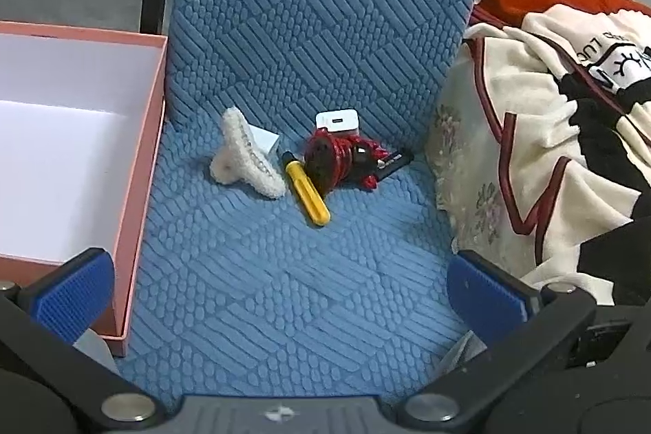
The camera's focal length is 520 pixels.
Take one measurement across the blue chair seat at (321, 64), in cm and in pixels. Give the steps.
Real size ≈ 35.6 cm
Edges: (168, 43), (441, 81)
Apparent size = √((441 − 168)² + (81 − 43)²) = 276 px
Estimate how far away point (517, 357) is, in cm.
7.2
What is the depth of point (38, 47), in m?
0.581
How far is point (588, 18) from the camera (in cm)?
64.7
